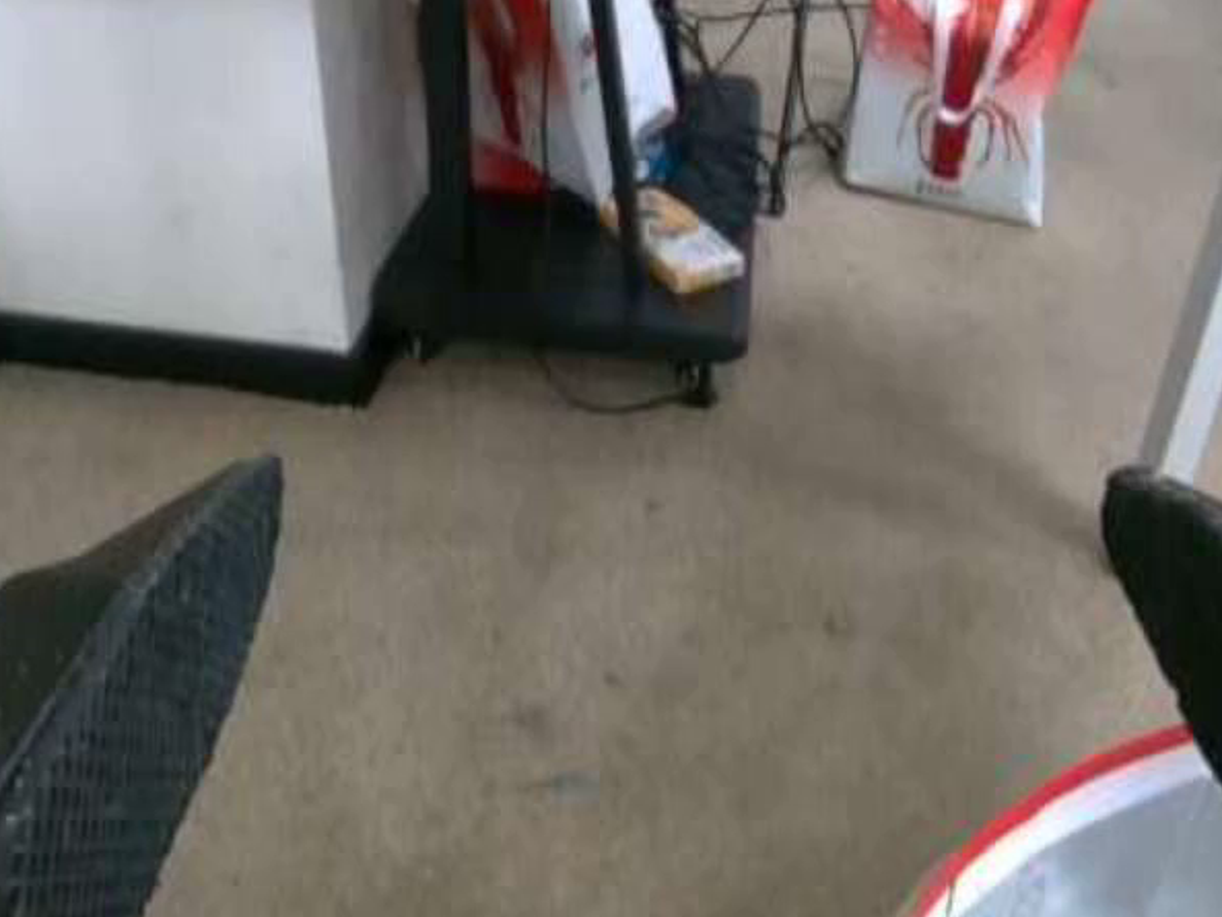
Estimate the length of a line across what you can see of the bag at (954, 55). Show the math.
True size ~ 25.5 cm
Edge pixels: (868, 37), (1057, 78)
Size in the image = sqrt((1057 - 868)**2 + (78 - 37)**2) = 193 px
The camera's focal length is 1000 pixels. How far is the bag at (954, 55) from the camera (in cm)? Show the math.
Depth = focal length * true size / size in the image = 1000 * 25.5 / 193 = 132.1 cm
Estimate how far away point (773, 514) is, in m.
0.97
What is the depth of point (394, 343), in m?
1.14
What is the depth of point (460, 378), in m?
1.12
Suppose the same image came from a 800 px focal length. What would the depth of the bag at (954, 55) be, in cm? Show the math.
Depth = focal length * true size / size in the image = 800 * 25.5 / 193 = 105.7 cm
